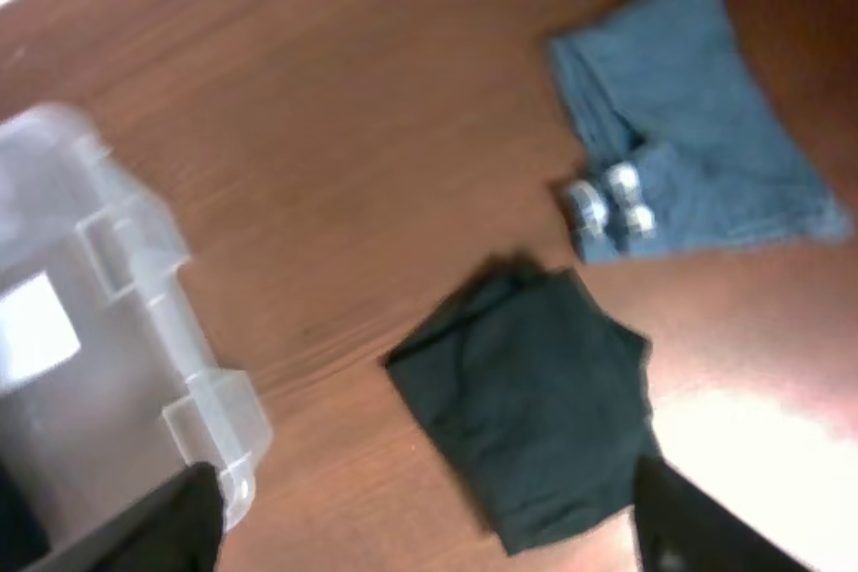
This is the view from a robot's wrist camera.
<question>Depth reading at the folded black garment at (x=533, y=405) in millimetres? Leave out the unit.</question>
<answer>412</answer>
<question>can u tell if the folded black garment at (x=533, y=405) is left or right of gripper</question>
<answer>right</answer>
<question>Which way is the container at (x=129, y=248) from the fingertips, left or right, and how far in millimetres? Leave out the unit. Use signs: + is right.</question>
<answer>-171</answer>
<question>What's the approach-axis offset to the container at (x=129, y=248) from the fingertips in millimetres? Leave out the unit.</question>
<answer>238</answer>
